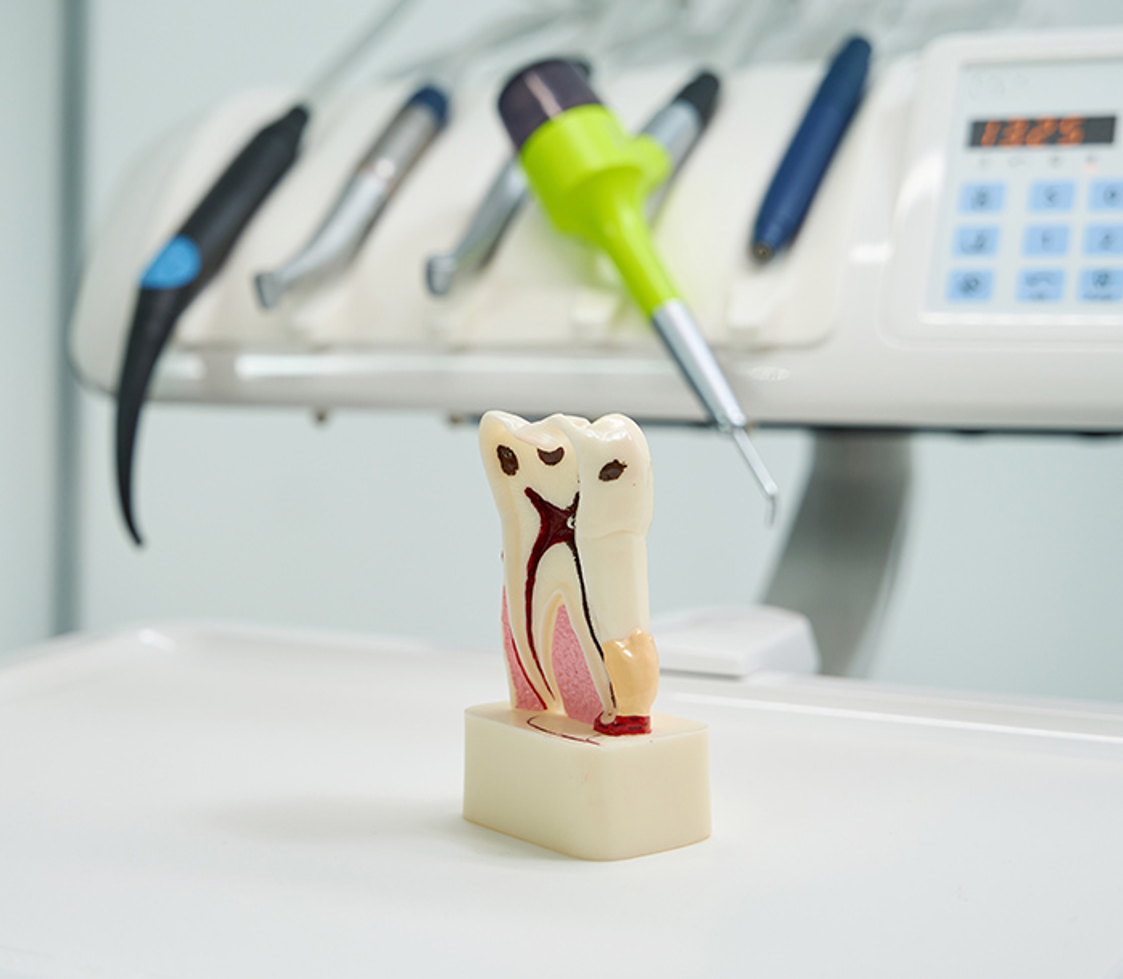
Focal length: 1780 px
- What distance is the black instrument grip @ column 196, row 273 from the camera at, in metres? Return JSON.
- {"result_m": 0.723}
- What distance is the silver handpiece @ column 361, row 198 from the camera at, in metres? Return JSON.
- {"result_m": 0.733}
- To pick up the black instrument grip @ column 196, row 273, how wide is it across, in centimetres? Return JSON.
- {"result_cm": 2.2}
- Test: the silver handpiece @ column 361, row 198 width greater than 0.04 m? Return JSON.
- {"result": false}
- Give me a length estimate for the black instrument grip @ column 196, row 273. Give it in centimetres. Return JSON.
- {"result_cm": 18.1}
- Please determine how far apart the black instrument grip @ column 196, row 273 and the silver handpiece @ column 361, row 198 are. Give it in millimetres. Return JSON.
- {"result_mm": 74}
